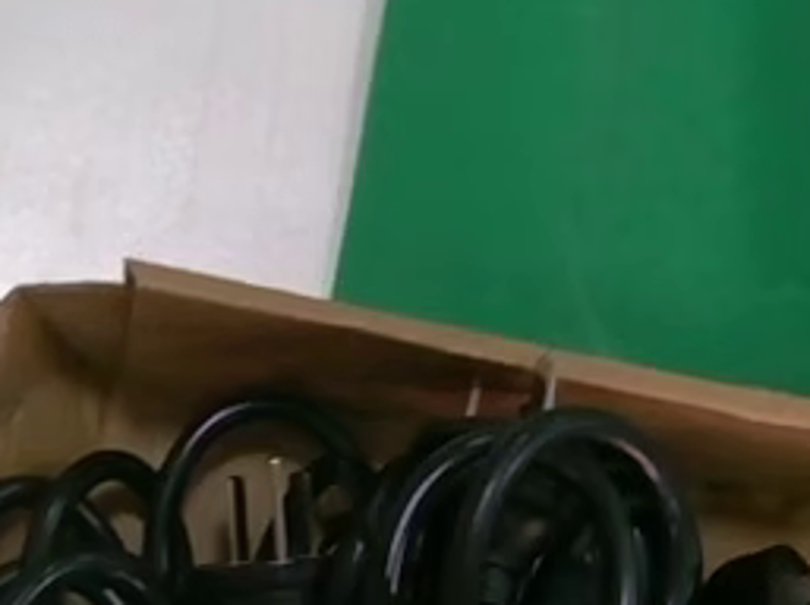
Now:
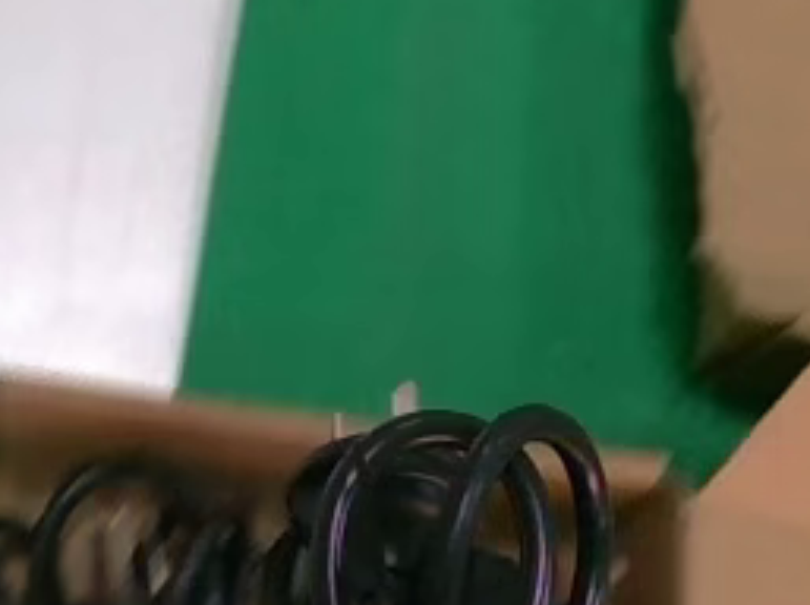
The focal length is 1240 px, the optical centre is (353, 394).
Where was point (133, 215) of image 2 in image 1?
[281, 99]
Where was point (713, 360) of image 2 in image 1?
out of view
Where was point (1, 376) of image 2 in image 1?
[136, 271]
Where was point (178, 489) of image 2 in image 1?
[337, 436]
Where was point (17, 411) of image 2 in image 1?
[157, 313]
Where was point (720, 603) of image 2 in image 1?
out of view
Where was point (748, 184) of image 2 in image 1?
out of view
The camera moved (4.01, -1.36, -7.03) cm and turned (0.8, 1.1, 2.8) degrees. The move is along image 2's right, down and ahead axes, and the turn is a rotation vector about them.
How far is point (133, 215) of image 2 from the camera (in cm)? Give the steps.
In image 1: (281, 99)
Lens distortion: small
With the camera's turn undone = (281, 99) rotated by (-0.8, -1.1, -2.8) degrees = (243, 121)
Shift in x = 243 − 133 = 110 px
Pixels from centre = 243 − 353 = -110 px
Depth = (focal length × move right − pixels from centre × move ahead) ÷ shift = (1240 × 4.01 − (-110) × (-7.03)) ÷ 110 = (4972.4 − 773.3) ÷ 110 = 4199.1 ÷ 110 = 38.2 cm
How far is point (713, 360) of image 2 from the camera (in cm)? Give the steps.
In image 1: out of view, so can't triangulate
Depth by eye ≈ 39.1 cm
